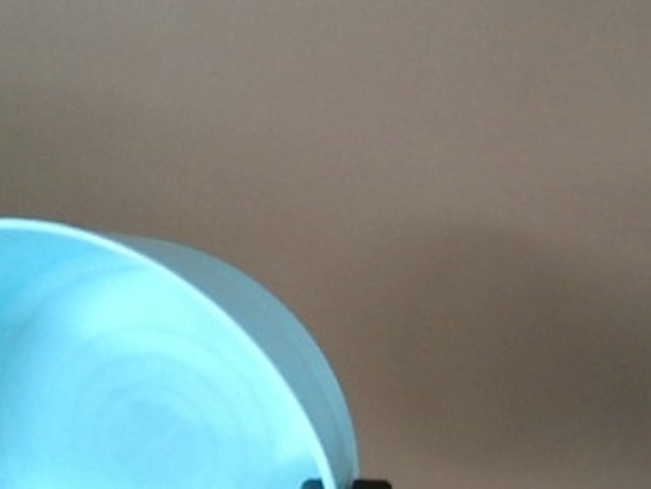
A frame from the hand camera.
Which one is closer to the lens, the spot at <463, 477> or the spot at <260, 420>, in this image?
spot at <260, 420>
From the camera, how far is the spot at <50, 22> in cm? Round it. Digits only.
44
Please tell me the depth of the spot at <347, 284> as seen from the camera. In cm, please. Round it. Digits only.
43
What is the Euclidean distance between the spot at <574, 96> and the spot at <463, 477> in cm? Round it. Digits only.
21
What's the camera depth reading for the spot at <303, 228> in cm? Round it. Digits only.
43
Along the viewing direction, how far away is the spot at <574, 96> in cm? Round it. Digits only.
39
What's the depth to the spot at <323, 336> in cm? Round it. Digits only.
44
